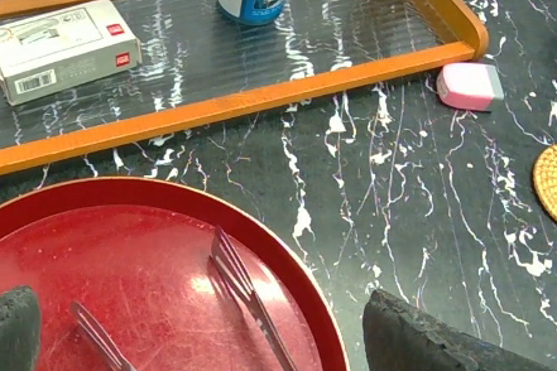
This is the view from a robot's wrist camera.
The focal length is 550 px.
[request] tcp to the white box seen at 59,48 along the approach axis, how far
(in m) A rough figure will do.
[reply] 0.31
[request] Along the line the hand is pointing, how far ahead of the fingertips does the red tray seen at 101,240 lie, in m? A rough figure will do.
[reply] 0.18
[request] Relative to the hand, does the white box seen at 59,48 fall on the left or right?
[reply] left
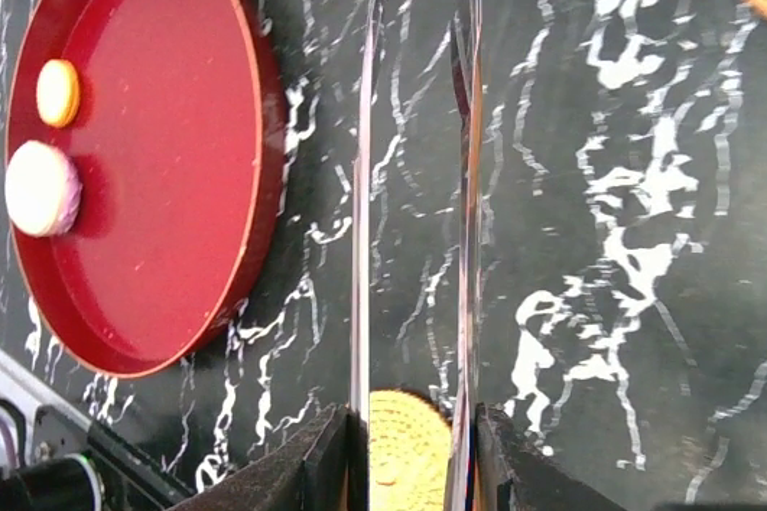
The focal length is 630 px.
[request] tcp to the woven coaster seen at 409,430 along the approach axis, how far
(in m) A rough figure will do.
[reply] 0.09
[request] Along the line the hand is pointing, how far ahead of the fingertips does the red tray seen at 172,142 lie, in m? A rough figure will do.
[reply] 0.30
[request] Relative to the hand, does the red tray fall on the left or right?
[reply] left
